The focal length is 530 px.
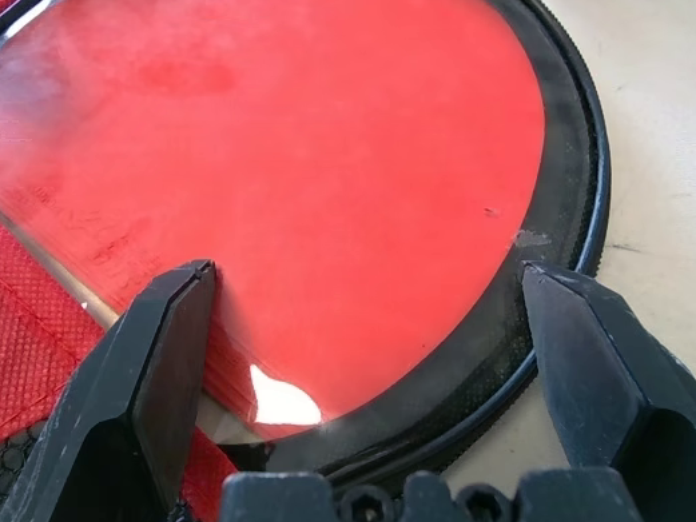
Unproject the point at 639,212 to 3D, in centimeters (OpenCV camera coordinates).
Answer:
(7.3, -1.2, 13.4)

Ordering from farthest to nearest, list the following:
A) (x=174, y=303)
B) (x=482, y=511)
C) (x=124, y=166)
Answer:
(x=124, y=166) → (x=174, y=303) → (x=482, y=511)

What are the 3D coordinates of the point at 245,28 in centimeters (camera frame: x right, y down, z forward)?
(-2.9, -6.7, 14.8)

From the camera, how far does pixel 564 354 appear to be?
0.098m

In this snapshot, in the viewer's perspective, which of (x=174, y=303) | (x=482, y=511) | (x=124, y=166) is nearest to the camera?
(x=482, y=511)

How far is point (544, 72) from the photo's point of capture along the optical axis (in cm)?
14.4

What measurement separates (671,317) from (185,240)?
114 millimetres

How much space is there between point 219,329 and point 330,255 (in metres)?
0.030

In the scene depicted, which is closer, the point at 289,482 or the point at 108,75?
the point at 289,482

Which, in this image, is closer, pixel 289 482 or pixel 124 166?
pixel 289 482

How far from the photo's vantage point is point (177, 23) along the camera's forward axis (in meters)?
0.149

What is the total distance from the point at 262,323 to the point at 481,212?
0.058m

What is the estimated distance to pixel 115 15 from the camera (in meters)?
0.150

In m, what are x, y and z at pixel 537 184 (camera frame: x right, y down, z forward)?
(0.047, -0.019, 0.131)

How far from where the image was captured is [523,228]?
0.414 ft

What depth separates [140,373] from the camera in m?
0.076

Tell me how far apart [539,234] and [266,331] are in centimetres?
6.7

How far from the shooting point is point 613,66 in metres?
0.153

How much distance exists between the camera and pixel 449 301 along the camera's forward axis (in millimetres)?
119

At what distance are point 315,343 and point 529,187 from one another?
0.213 ft

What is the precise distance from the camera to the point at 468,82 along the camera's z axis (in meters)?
0.142

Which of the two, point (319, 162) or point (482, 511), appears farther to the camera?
point (319, 162)
